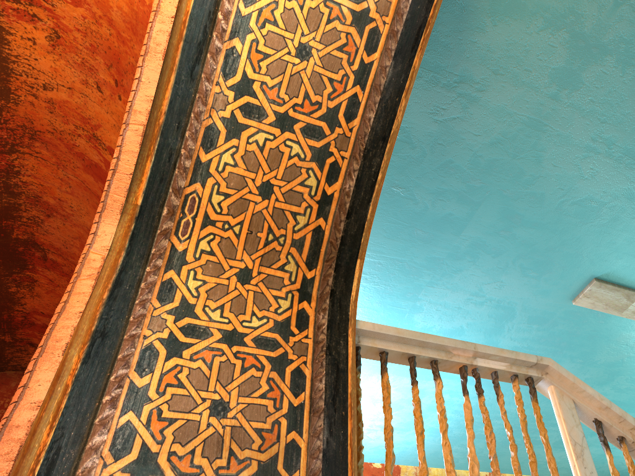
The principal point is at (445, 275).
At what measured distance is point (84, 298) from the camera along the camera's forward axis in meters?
2.13

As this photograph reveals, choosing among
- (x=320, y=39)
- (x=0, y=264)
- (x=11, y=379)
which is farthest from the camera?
(x=11, y=379)

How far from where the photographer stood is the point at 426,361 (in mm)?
2916

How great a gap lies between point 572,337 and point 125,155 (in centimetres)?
438

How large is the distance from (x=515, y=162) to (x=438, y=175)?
22.1 inches

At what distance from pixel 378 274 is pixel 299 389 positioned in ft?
7.22

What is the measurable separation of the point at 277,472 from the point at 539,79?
2.70 metres

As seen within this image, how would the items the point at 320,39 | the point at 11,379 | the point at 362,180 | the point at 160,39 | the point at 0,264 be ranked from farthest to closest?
1. the point at 11,379
2. the point at 0,264
3. the point at 362,180
4. the point at 320,39
5. the point at 160,39

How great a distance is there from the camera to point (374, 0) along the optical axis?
261 cm

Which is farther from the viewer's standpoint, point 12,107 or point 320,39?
point 12,107

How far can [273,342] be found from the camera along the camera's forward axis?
94.8 inches

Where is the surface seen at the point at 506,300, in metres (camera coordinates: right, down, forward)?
(0.58, 0.23, 4.93)

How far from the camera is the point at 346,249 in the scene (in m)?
2.80

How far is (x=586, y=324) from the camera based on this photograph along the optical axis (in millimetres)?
5384

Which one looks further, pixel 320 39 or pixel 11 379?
pixel 11 379

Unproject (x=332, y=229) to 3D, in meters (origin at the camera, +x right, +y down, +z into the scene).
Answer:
(-0.59, -0.25, 2.78)

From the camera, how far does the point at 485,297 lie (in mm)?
4853

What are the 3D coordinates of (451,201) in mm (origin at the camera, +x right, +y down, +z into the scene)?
(42, -560, 3988)

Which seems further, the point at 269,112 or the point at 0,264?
the point at 0,264

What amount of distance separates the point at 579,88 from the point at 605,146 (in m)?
0.55

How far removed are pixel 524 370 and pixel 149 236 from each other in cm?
213

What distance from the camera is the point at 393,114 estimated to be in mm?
2818

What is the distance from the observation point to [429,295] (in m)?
4.73
